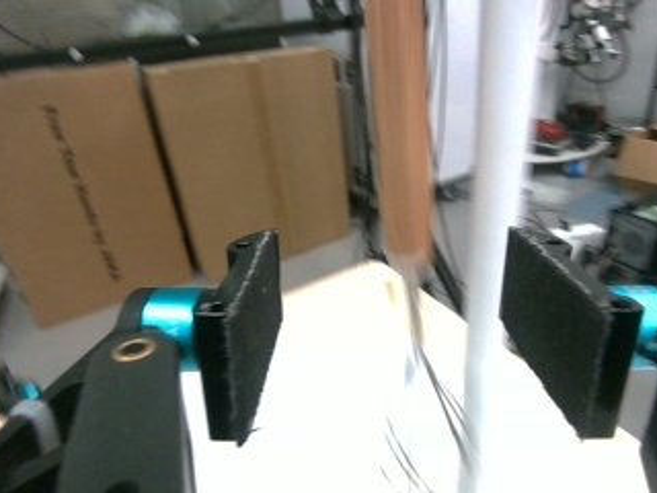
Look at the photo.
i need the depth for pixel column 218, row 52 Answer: ~185.7 cm
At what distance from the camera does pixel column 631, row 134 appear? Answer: ~227.6 cm
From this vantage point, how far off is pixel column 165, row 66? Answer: ~170.0 cm
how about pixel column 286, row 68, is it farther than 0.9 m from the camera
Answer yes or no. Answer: yes
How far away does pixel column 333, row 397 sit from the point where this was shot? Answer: ~50.2 cm
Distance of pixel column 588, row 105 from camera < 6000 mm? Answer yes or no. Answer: yes
